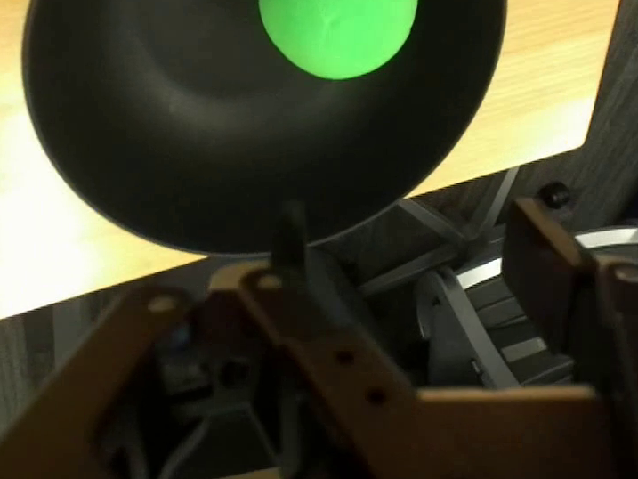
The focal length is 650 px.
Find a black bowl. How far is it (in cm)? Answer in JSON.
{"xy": [194, 134], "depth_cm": 29.7}
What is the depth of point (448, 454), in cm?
7.5
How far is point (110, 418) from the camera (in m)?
0.090
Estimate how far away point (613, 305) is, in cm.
10.7
